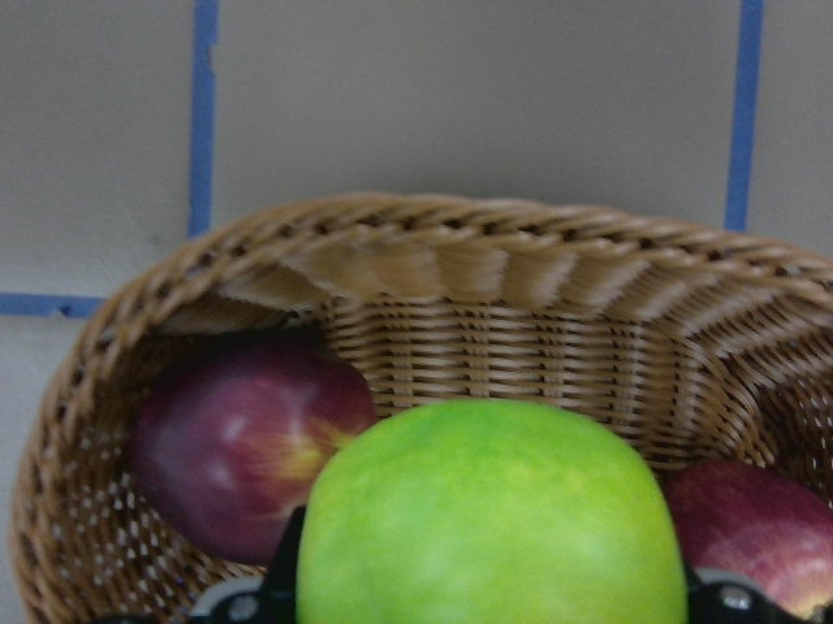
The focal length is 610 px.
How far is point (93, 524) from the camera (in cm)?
22.0
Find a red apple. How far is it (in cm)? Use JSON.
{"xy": [747, 520], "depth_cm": 21.7}
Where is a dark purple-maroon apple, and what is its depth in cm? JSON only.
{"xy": [232, 438], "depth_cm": 20.0}
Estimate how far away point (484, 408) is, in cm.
15.8
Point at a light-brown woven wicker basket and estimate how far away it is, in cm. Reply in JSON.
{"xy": [678, 332], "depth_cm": 25.6}
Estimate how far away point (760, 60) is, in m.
0.26
